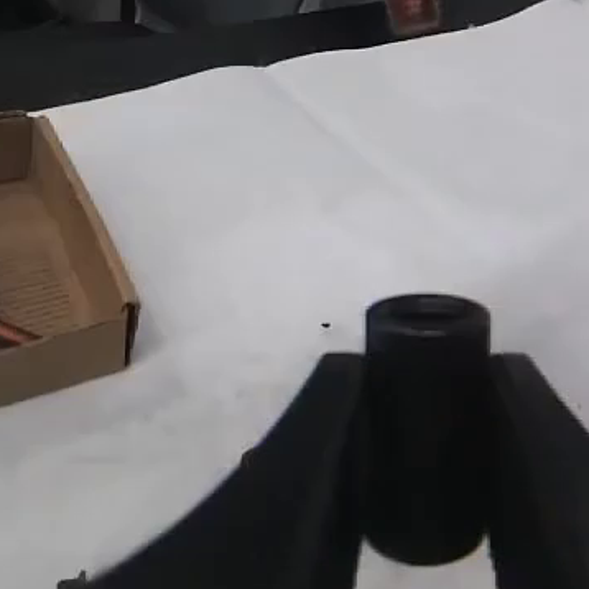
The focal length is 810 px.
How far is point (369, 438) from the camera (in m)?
0.11
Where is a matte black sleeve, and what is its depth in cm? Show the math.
Pixel: (425, 454)
Edge pixels: (423, 565), (431, 295)
Apparent size = √((431 - 423)² + (565 - 295)²) = 270 px
True size ≈ 3.6 cm
Depth = focal length × true size / apparent size = 810 × 3.6 / 270 = 10.8 cm
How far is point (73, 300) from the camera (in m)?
0.39
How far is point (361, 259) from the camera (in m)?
0.46
